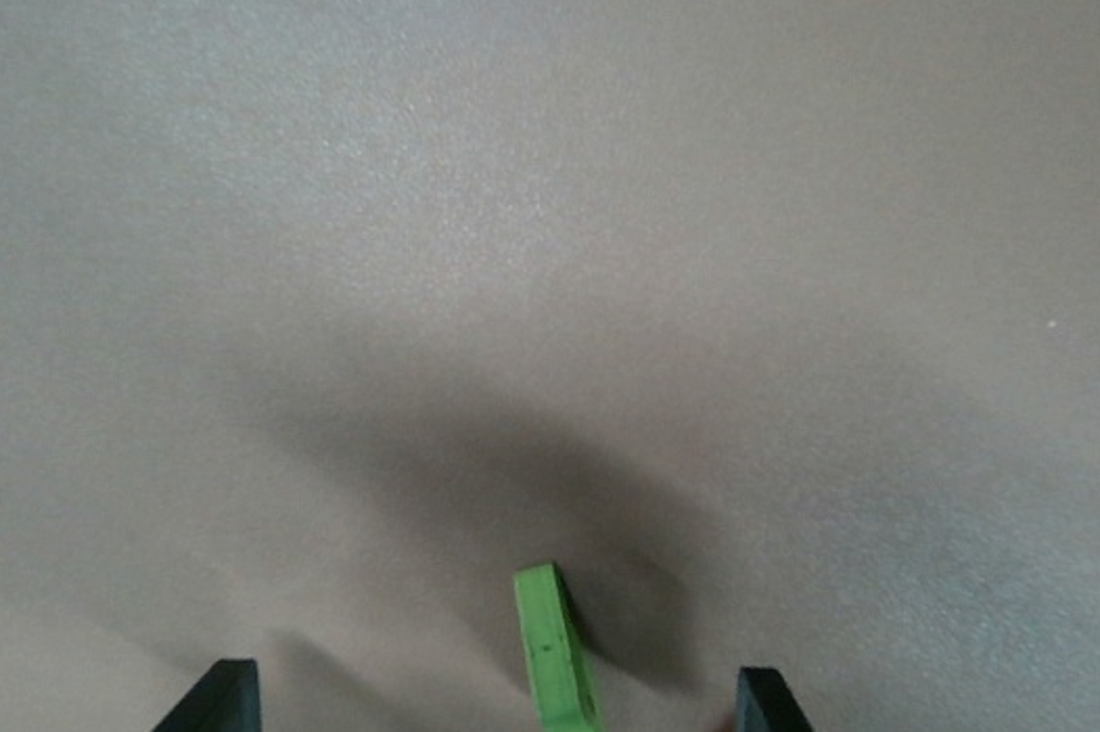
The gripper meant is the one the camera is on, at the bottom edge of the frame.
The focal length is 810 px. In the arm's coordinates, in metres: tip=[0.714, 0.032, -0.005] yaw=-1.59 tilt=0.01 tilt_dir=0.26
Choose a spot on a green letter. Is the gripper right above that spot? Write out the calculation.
Green letter: pixel (559, 659)
Going straight down, the gripper lands at: (499, 704)
Error right in the image ~ 0.013 m
Error up in the image ~ 0.014 m
Image right, in the arm's axes = (cos(yaw), sin(yaw)) = (cos(-1.59), sin(-1.59)) = (-0.019, -1.000)
Image up, in the arm's axes = (-sin(yaw), cos(yaw)) = (1.000, -0.019)
Move = error right * image right + error up * image up = 0.013 * (-0.019, -1.000) + 0.014 * (1.000, -0.019) = (0.014, -0.013) m
Goal = tip + move = (0.714, 0.032) + (0.014, -0.013) = (0.728, 0.019) m
Distance to move = sqrt(0.014**2 + (-0.013)**2) = 0.019 m
Lined up (within 0.02 m)? 0.019 < 0.02, so yes
